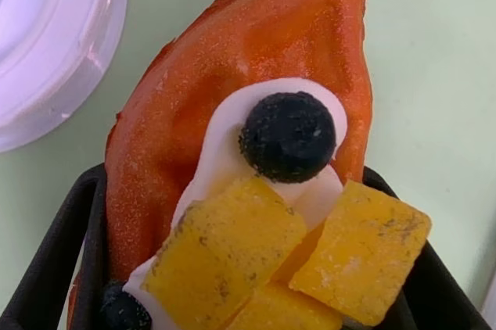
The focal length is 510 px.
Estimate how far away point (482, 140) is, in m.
0.164
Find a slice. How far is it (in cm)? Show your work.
Location: (353, 273)
Endpoints: (332, 307), (392, 197)
Apparent span = sqrt((392 - 332)**2 + (307 - 197)**2) = 125 px
True span ~ 2.1 cm
Depth = focal length * true span / apparent span = 510 * 2.1 / 125 = 8.6 cm
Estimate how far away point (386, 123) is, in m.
0.163
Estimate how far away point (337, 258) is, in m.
0.081
